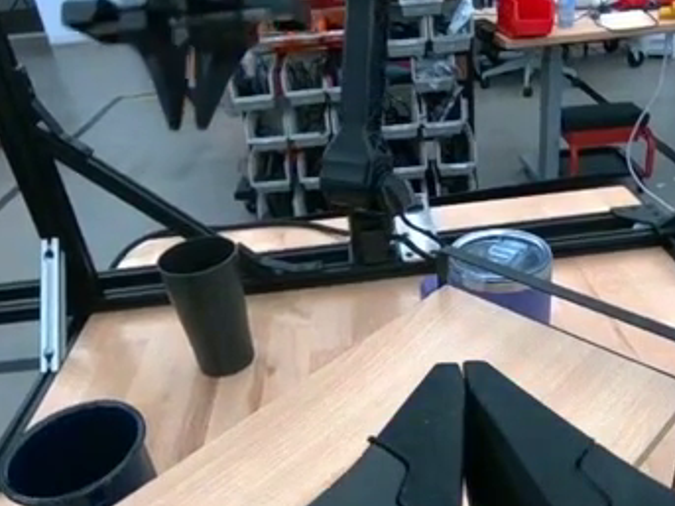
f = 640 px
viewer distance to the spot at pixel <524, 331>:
0.43 m
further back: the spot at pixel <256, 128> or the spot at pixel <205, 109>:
the spot at pixel <256, 128>
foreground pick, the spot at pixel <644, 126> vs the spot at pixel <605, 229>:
the spot at pixel <605, 229>
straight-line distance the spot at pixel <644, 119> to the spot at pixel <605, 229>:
2.11 m
